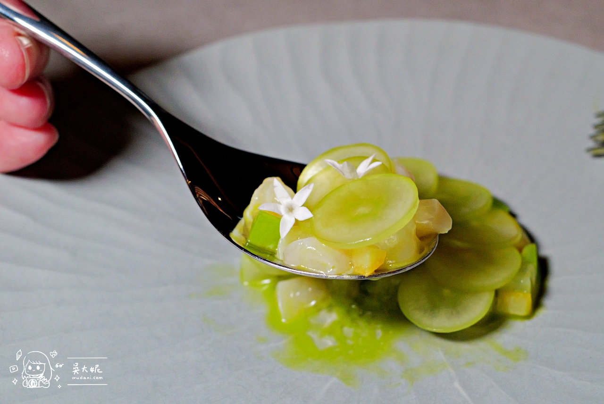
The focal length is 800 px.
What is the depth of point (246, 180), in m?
0.18
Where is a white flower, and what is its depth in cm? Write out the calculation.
Position in the image: (289, 206)
Endpoints: (280, 235), (307, 185)
Span in pixels = sqrt((307 - 280)**2 + (235 - 185)**2) = 57 px
Physical span ~ 1.1 cm
Distance from the camera = focal length * physical span / span in pixels = 800 * 1.1 / 57 = 15.4 cm
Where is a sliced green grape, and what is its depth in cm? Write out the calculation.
Position in the image: (364, 210)
Endpoints: (313, 231), (416, 190)
Span in pixels = sqrt((416 - 313)**2 + (231 - 190)**2) = 111 px
Physical span ~ 2.1 cm
Distance from the camera = focal length * physical span / span in pixels = 800 * 2.1 / 111 = 15.1 cm
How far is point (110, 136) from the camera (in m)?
0.20
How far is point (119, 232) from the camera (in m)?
0.18
